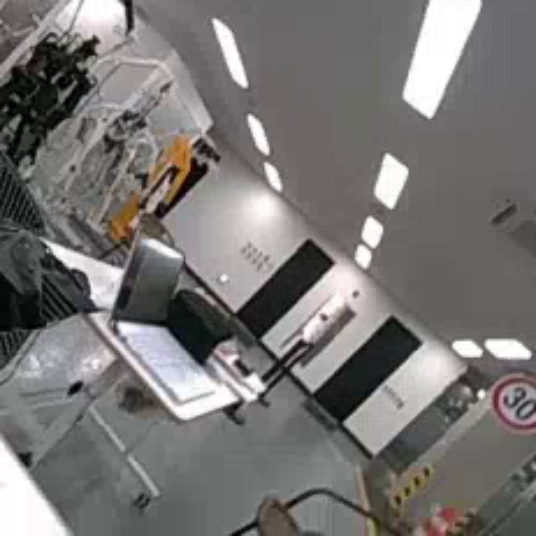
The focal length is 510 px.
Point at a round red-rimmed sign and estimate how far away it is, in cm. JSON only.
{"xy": [520, 395], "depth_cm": 416.2}
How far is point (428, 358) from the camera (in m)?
9.603
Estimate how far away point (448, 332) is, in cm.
855.3
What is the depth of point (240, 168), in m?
9.818
